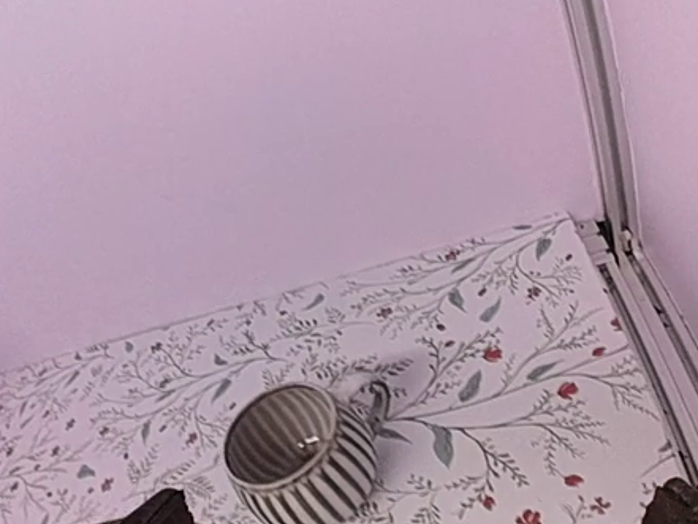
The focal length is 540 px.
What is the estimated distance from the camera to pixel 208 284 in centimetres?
61.5

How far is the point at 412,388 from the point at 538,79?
292 millimetres

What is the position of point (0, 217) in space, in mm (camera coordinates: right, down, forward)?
(-438, -51, 582)

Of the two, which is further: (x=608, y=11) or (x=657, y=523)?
(x=608, y=11)

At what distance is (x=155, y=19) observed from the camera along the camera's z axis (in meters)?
0.438

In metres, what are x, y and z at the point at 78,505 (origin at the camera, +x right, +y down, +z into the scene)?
(-0.277, 0.242, 0.462)

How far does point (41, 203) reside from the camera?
564 millimetres

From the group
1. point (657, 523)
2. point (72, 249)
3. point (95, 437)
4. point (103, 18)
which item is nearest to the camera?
point (657, 523)

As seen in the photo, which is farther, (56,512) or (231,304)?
(231,304)

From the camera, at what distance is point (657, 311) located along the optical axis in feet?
1.379

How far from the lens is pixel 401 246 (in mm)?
565

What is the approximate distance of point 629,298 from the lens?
1.386 ft

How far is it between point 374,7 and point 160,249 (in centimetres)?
35.0

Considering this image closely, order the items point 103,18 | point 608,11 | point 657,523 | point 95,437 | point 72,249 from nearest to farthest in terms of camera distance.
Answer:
point 657,523 < point 608,11 < point 103,18 < point 95,437 < point 72,249

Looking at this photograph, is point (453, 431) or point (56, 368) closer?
point (453, 431)

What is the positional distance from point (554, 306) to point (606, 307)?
0.045 m

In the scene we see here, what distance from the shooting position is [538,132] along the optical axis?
476 mm

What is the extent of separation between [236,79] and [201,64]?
0.120 feet

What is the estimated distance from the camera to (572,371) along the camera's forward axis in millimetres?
371

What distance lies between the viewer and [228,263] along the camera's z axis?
59.5 cm

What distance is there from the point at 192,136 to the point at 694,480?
508 millimetres

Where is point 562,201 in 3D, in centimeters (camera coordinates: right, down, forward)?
(21.7, -6.1, 51.8)

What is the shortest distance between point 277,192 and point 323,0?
0.195m
